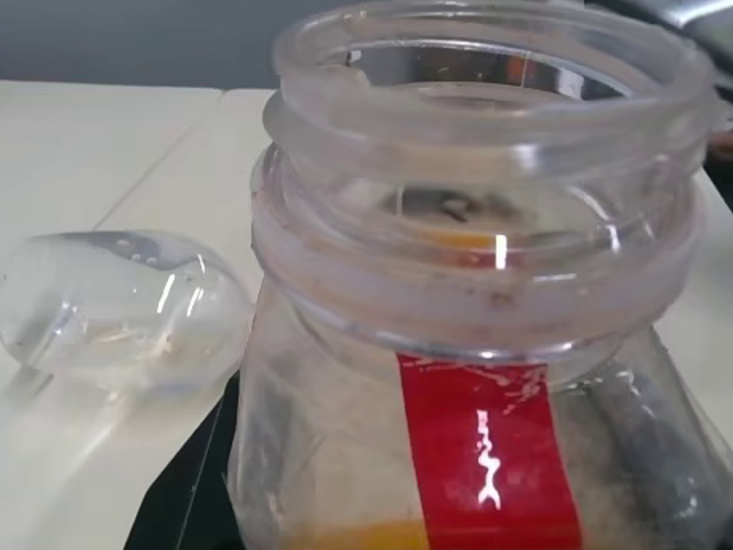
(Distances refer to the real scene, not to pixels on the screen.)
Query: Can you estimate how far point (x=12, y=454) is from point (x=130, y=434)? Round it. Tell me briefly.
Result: The estimated distance from point (x=12, y=454) to point (x=130, y=434) is 5 cm.
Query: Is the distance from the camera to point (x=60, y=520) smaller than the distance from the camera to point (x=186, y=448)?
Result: Nope
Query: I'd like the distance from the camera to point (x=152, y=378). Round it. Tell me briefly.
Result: The camera's distance to point (x=152, y=378) comes out to 25 cm.
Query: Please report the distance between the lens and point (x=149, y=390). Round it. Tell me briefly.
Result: From the lens, point (x=149, y=390) is about 26 cm away.
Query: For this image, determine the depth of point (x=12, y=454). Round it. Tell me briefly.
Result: Measured from the camera, point (x=12, y=454) is 24 cm away.
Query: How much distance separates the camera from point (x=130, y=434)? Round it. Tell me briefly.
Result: In camera coordinates, point (x=130, y=434) has a depth of 25 cm.
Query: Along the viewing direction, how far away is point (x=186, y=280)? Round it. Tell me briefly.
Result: Point (x=186, y=280) appears at a camera distance of 25 cm.
